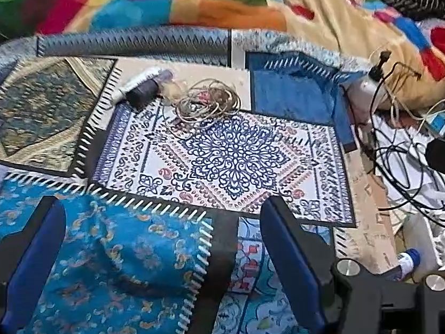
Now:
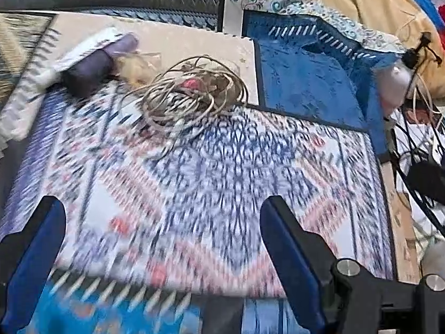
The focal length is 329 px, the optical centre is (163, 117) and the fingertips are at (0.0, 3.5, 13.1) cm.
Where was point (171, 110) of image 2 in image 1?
[194, 113]
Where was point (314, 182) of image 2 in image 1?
[288, 154]
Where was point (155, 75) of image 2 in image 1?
[184, 93]
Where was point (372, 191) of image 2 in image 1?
[333, 161]
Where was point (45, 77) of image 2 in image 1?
[115, 96]
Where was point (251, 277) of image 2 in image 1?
[243, 203]
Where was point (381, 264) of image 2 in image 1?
[340, 207]
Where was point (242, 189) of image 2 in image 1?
[238, 156]
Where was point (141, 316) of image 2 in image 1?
[176, 221]
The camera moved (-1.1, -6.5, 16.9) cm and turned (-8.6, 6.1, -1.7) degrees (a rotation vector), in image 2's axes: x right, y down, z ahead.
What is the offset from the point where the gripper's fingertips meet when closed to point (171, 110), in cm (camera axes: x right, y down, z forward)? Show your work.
Match in image 1: (194, 113)
Lens distortion: small
Corrected for the turn = (194, 113) rotated by (8.6, -6.1, 1.7) degrees = (160, 64)
Shift in y = 64 − 110 = -46 px
Pixels from centre = 64 − 117 = -53 px
Depth = (focal length × move down − pixels from centre × move ahead) / shift = (329 × (-6.5) − (-53) × 16.9) / (-46) = (-2138.5 − (-895.7)) / (-46) = -1242.8 / (-46) = 27.0 cm
Right of the camera = (x − centre x) × depth / focal length = (171 − 163) × 27.0 / 329 = 0.7 cm
Down from the camera = (y − centre y) × depth / focal length = (110 − 117) × 27.0 / 329 = -0.6 cm
From the fingertips = (right, down, depth) − fingertips = (0.7, -0.6, 27.0) − (0.0, 3.5, 13.1) = (0.7, -4.1, 13.9) cm
Between the fingers? no
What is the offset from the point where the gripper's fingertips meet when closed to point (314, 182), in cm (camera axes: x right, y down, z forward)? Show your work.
Match in image 1: (288, 154)
Lens distortion: significant, but it mostly cancels in the depth
Corrected for the turn = (288, 154) rotated by (8.6, -6.1, 1.7) degrees = (248, 107)
Shift in y = 107 − 182 = -75 px
Pixels from centre = 107 − 117 = -10 px
Depth = (focal length × move down − pixels from centre × move ahead) / shift = (329 × (-6.5) − (-10) × 16.9) / (-75) = (-2138.5 − (-169)) / (-75) = -1969.5 / (-75) = 26.3 cm
Right of the camera ≈ 13.3 cm
Down from the camera ≈ 5.7 cm
From the fingertips = (right, down, depth) − fingertips = (13.3, 5.7, 26.3) − (0.0, 3.5, 13.1) = (13.3, 2.2, 13.2) cm
Between the fingers? no
